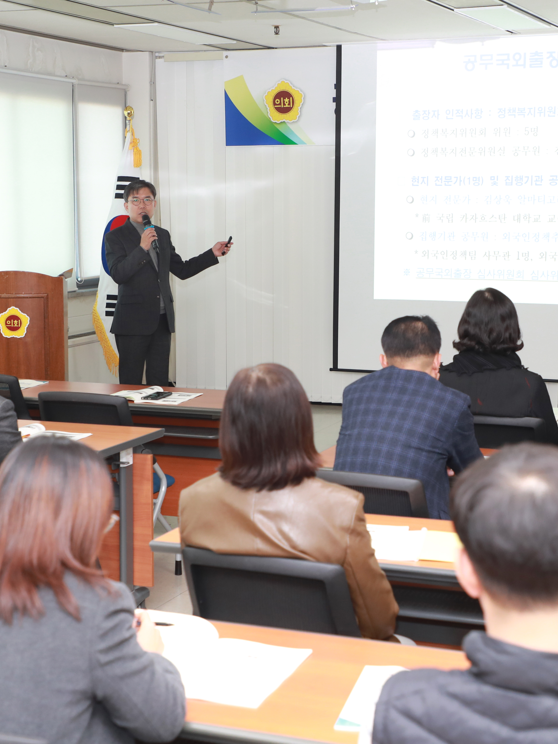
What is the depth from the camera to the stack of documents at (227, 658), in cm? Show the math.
Edges: (147, 611), (306, 657)
Physical size parallel to the image plane ≈ 28.3 cm
Apparent size = √((306 - 147)² + (657 - 611)²) = 166 px
Focal length ≈ 980 px
Distance from the camera = focal length × physical size / apparent size = 980 × 28.3 / 166 = 167.1 cm
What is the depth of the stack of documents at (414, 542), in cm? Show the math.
Edges: (371, 542), (461, 546)
Physical size parallel to the image plane ≈ 20.6 cm
Apparent size = √((461 - 371)² + (546 - 542)²) = 90 px
Distance from the camera = focal length × physical size / apparent size = 980 × 20.6 / 90 = 224.3 cm
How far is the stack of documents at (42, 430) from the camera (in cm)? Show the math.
Edges: (19, 431), (92, 434)
Physical size parallel to the image plane ≈ 27.0 cm
Apparent size = √((92 - 19)² + (434 - 431)²) = 73 px
Distance from the camera = focal length × physical size / apparent size = 980 × 27.0 / 73 = 362.5 cm
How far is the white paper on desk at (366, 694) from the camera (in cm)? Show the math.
Edges: (387, 665), (340, 730)
Physical size parallel to the image plane ≈ 12.3 cm
Apparent size = √((387 - 340)² + (730 - 665)²) = 80 px
Distance from the camera = focal length × physical size / apparent size = 980 × 12.3 / 80 = 150.7 cm
